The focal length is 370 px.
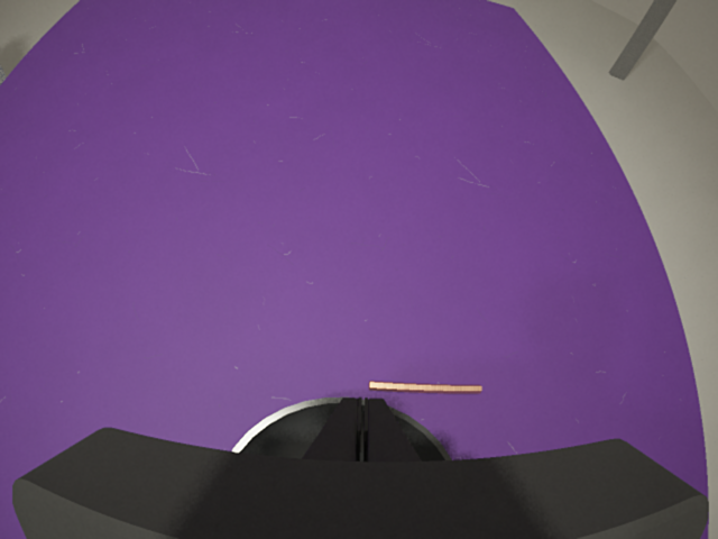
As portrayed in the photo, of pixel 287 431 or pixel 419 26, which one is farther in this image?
pixel 419 26

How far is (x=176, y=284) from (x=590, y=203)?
0.366 meters

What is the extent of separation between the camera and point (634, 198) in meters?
0.331

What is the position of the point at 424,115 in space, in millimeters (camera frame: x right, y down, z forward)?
(62, -146, 327)

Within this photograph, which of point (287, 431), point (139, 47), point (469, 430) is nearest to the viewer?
point (287, 431)

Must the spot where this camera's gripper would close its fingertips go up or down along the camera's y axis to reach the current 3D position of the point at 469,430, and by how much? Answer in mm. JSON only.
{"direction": "down", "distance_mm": 44}

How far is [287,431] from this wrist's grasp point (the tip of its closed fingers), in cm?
6.8

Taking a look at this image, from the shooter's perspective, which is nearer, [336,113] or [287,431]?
[287,431]

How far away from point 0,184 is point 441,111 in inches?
17.62

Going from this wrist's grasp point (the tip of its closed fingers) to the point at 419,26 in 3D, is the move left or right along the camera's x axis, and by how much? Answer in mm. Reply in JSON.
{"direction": "right", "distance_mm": 79}

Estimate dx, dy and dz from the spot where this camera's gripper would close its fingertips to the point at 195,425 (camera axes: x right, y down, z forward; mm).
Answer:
(-95, 34, 56)

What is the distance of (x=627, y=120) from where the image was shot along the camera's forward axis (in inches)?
69.13

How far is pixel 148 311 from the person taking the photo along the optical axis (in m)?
0.210

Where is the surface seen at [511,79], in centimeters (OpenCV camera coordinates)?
(18.8, -23.6, 39.0)

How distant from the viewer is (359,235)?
0.256 metres

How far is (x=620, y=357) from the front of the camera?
240 millimetres

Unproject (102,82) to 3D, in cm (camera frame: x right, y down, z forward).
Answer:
(-28.5, -20.8, 30.5)

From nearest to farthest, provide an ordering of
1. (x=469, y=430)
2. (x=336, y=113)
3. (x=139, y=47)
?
(x=469, y=430)
(x=336, y=113)
(x=139, y=47)

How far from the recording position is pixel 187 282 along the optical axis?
223mm

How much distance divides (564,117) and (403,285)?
12.64 inches

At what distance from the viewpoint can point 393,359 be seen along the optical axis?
22.0 cm

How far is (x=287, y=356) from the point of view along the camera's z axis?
212 millimetres

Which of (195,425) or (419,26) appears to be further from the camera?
(419,26)

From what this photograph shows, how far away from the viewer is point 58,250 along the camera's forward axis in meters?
0.217

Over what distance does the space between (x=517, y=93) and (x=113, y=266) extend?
1.452 ft

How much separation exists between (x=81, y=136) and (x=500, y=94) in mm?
444

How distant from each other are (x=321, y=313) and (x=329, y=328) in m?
0.011
